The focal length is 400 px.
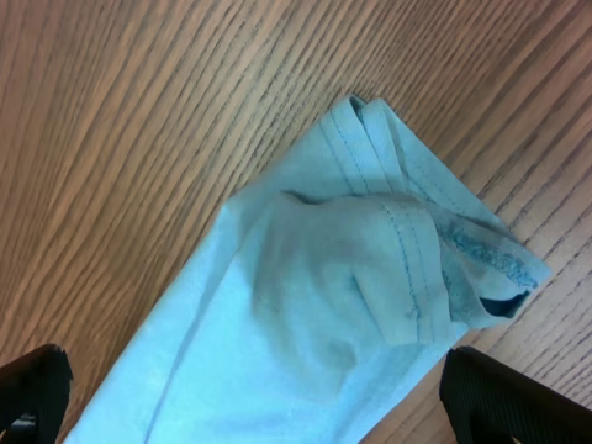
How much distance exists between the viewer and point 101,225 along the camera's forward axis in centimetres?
22.7

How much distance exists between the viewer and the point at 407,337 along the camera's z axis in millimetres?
181

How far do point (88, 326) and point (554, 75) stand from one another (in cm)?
28.5

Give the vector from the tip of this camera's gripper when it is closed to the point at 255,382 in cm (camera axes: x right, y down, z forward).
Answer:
(-1.4, 5.9, 13.6)

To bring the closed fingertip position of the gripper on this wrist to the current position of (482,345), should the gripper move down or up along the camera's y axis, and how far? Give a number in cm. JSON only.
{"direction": "down", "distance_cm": 2.9}

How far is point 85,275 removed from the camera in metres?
0.238

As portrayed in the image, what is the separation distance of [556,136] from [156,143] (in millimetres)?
190

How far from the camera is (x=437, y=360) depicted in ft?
0.694

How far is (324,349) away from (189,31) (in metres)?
0.168

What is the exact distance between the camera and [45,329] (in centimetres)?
25.4

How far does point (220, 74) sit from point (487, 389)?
17.3 cm

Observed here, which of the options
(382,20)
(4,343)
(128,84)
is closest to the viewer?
(382,20)

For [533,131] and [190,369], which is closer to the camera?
[533,131]

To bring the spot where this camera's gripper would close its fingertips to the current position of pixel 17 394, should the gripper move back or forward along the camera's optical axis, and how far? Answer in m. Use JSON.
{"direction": "back", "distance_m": 0.024}

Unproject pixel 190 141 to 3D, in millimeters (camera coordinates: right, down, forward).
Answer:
(-56, -43, 207)

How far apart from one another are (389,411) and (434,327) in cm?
8.2

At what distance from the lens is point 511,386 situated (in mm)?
76

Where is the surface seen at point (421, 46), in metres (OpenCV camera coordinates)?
(0.055, -0.078, 0.182)

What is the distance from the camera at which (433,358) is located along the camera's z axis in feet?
0.691

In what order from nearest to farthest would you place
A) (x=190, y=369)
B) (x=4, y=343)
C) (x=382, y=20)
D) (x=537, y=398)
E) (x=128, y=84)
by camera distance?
(x=537, y=398) → (x=382, y=20) → (x=128, y=84) → (x=190, y=369) → (x=4, y=343)

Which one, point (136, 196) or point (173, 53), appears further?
point (136, 196)

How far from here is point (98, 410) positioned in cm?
25.7

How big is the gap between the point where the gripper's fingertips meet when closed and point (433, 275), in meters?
0.102

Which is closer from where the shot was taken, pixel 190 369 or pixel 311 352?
pixel 311 352

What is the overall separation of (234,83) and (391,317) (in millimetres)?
132

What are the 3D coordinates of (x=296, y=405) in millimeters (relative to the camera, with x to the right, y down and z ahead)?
(0, 105, 231)

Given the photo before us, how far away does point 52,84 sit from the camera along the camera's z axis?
20.8 cm
